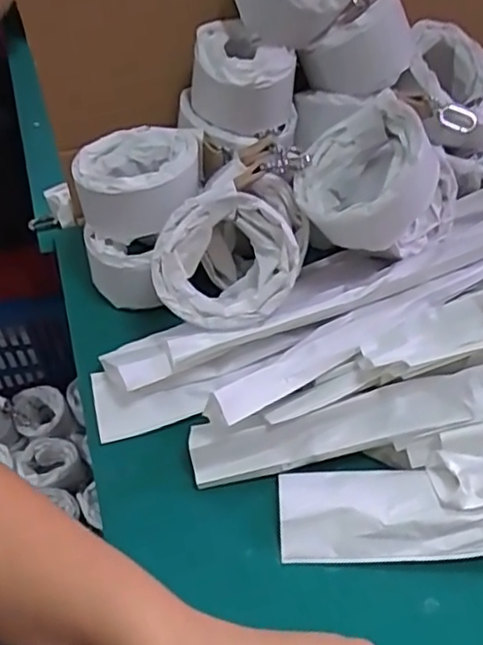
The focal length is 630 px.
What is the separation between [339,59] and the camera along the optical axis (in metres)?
0.50

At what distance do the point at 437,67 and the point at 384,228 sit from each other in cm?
21.9

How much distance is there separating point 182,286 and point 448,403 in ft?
0.62

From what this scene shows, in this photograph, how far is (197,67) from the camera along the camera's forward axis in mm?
492

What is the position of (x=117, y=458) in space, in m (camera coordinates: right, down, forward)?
(-0.084, 0.092, 0.421)

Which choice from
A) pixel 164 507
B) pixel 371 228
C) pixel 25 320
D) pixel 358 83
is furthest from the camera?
pixel 25 320

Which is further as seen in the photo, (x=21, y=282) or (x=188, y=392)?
(x=21, y=282)

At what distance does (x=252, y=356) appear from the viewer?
17.76 inches

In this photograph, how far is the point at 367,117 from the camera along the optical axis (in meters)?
0.45

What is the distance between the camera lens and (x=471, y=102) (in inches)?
22.05

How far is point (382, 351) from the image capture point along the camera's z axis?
40.3 cm

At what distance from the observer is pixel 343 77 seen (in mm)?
512

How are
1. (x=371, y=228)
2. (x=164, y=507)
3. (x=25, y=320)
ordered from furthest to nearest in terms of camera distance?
(x=25, y=320) → (x=371, y=228) → (x=164, y=507)

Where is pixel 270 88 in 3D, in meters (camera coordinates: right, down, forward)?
(0.022, -0.175, 0.473)

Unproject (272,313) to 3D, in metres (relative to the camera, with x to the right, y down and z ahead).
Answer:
(0.022, -0.006, 0.443)

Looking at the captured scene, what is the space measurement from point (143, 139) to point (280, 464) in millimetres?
278

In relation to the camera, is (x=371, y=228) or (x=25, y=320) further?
(x=25, y=320)

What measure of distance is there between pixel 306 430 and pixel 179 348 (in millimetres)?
104

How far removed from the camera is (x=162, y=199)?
47.3 cm

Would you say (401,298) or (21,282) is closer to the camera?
(401,298)

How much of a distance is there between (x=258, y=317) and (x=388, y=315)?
0.09 meters

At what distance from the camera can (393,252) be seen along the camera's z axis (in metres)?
0.49
